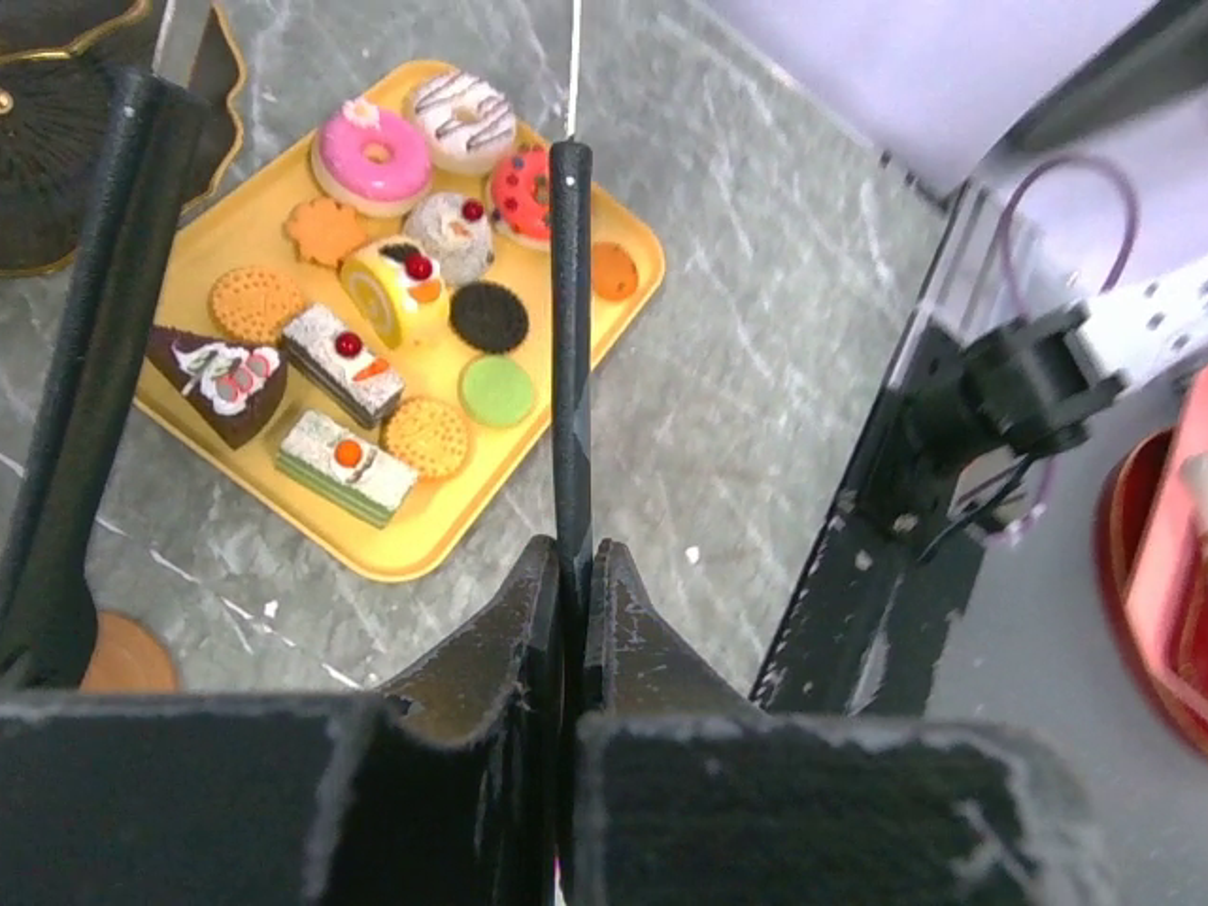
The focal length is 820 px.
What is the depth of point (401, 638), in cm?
42.6
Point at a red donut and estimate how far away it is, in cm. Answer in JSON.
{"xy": [518, 187], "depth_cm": 51.3}
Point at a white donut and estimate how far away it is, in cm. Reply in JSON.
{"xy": [463, 114], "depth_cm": 51.8}
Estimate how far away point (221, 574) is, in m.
0.402
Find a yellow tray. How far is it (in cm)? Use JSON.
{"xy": [234, 236], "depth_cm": 45.8}
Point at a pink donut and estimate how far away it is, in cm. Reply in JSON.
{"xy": [369, 155], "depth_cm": 48.8}
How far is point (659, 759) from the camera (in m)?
0.033
